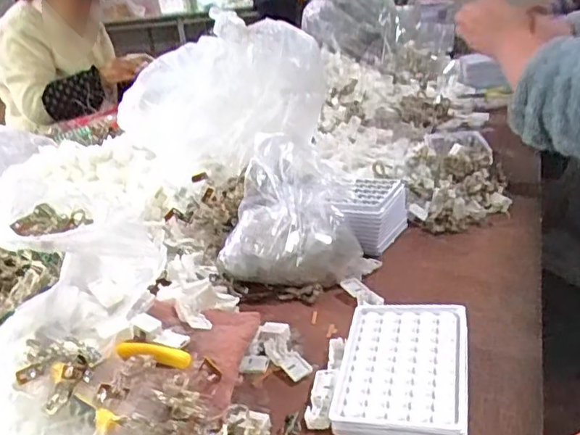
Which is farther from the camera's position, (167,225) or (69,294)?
(167,225)

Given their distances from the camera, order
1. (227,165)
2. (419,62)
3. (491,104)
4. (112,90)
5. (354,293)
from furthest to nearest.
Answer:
1. (112,90)
2. (419,62)
3. (491,104)
4. (227,165)
5. (354,293)

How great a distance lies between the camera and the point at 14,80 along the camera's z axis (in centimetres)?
181.7

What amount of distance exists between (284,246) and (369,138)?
0.488 meters

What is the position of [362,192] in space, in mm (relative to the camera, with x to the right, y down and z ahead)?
(87, -30, 686)

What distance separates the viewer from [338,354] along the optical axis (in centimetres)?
51.5

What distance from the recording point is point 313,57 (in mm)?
870

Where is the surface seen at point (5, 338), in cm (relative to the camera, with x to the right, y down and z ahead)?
(-21.6, 9.2, 43.0)

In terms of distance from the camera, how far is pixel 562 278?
0.866m

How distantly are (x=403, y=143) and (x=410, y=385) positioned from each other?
0.638 metres

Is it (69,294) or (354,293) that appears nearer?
(69,294)

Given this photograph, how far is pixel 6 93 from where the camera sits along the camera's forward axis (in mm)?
1862

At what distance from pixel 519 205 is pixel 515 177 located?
8.6cm

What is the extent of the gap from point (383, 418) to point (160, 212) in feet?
1.623

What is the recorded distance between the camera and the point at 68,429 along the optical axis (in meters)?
0.383

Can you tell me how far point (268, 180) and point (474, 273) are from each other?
243 millimetres

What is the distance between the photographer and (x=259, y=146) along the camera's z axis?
633 mm

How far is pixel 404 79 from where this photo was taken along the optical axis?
4.335 feet

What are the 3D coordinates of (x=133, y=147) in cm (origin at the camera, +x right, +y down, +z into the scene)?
(-26.0, -11.6, 94.0)

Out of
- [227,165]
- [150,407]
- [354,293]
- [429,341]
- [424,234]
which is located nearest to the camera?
[150,407]

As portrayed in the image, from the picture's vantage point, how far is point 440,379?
42.5 cm

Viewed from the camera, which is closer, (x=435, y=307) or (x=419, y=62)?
(x=435, y=307)

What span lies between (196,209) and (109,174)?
9.48 inches
